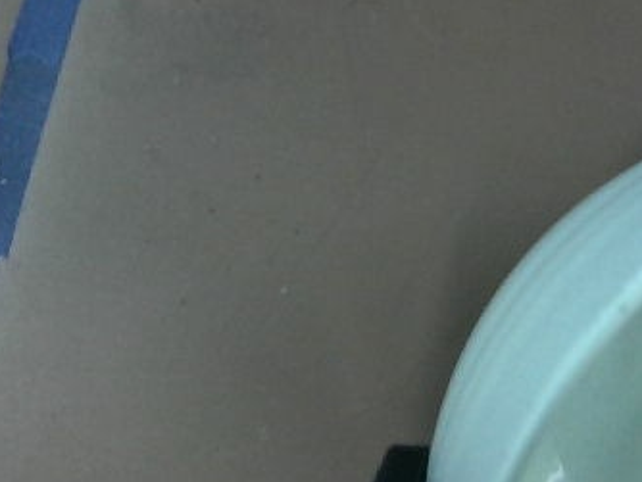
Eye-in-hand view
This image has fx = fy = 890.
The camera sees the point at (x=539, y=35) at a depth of 17.1 centimeters.
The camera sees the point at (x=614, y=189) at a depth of 15.8 centimeters.
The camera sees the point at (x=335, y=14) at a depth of 17.1 centimeters.
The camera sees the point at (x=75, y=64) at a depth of 17.4 centimeters.
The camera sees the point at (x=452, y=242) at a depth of 18.0 centimeters.
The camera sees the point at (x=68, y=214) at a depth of 18.0 centimeters.
